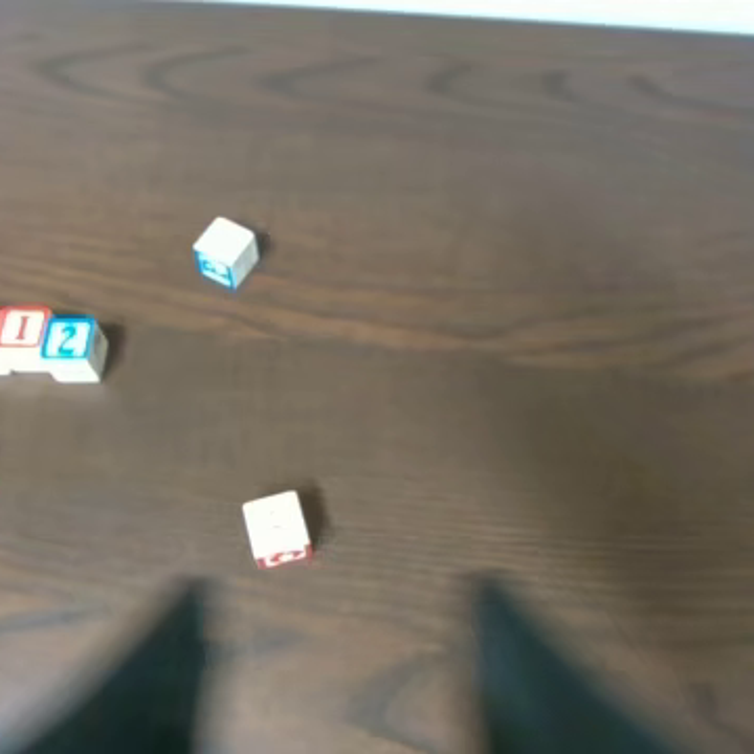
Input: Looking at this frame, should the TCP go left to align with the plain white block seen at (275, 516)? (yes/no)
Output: yes
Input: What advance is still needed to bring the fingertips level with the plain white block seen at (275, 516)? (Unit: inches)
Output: approx. 8.9 inches
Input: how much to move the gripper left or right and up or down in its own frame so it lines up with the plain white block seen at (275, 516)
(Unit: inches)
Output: 1.2 inches left and 5.8 inches down
